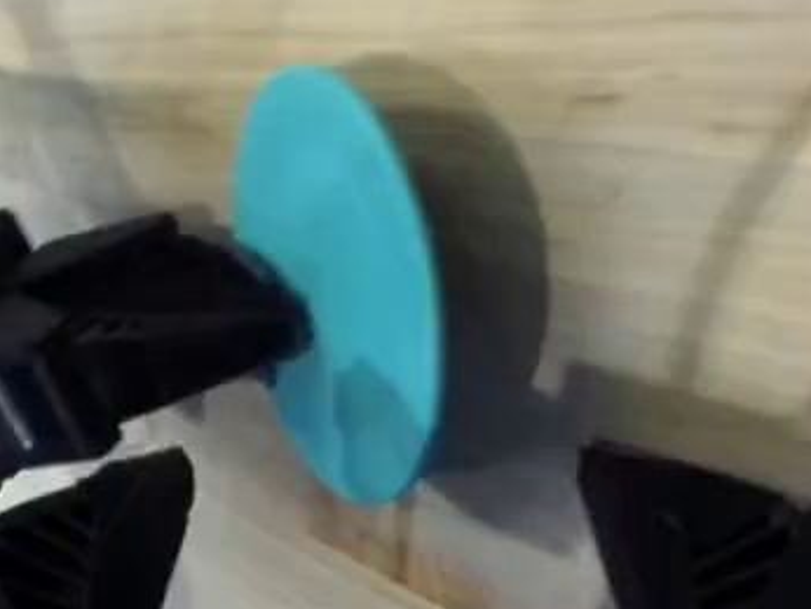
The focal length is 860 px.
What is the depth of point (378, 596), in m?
0.275
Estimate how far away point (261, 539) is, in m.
0.312
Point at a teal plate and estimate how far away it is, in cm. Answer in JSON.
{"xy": [331, 223], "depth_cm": 21.9}
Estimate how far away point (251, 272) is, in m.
0.255
